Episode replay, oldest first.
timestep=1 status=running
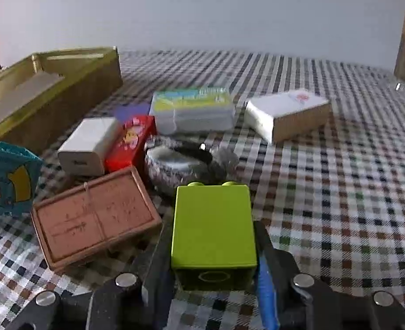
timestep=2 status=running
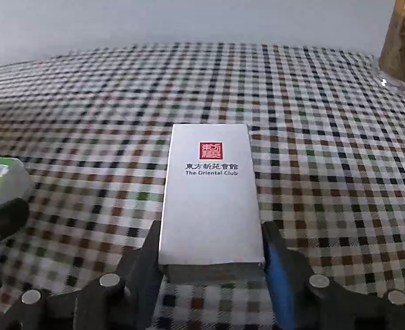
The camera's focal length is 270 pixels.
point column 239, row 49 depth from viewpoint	309mm.
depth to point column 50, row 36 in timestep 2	327mm.
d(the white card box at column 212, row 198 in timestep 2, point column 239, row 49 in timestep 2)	255mm.
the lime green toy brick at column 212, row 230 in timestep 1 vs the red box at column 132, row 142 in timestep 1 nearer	The lime green toy brick.
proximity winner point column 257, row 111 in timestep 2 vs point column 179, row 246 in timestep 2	Point column 179, row 246 in timestep 2.
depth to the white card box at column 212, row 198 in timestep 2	109mm.
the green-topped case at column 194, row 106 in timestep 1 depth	238mm.
